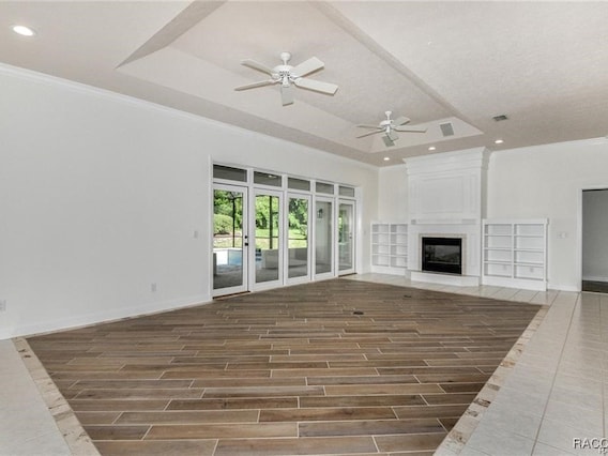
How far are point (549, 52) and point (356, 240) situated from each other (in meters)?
6.28

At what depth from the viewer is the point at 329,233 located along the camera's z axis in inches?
332

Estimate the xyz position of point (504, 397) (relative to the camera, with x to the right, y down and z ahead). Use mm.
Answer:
(1531, 1292, 2481)

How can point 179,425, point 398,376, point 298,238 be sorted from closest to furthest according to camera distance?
point 179,425
point 398,376
point 298,238

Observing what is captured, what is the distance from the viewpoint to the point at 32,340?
3709mm

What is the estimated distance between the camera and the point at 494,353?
133 inches

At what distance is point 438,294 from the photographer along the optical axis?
20.8ft

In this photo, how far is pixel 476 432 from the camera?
2.05m

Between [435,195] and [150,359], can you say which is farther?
[435,195]

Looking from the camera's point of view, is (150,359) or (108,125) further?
(108,125)

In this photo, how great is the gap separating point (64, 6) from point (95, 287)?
3.21m

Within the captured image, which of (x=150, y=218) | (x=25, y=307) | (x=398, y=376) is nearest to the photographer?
(x=398, y=376)

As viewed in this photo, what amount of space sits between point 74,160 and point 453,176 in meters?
7.51

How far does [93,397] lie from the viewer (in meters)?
2.50

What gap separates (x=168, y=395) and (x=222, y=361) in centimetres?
69

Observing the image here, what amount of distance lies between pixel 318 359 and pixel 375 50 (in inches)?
126

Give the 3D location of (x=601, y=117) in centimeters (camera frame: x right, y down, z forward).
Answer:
(477, -178, 521)

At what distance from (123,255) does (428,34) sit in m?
4.62

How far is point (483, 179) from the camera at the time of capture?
7595 millimetres

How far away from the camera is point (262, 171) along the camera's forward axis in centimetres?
665

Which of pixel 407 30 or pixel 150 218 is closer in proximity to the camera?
pixel 407 30

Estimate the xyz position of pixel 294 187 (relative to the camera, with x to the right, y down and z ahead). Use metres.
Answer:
(-0.20, -0.90, 7.38)

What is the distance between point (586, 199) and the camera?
8082 mm
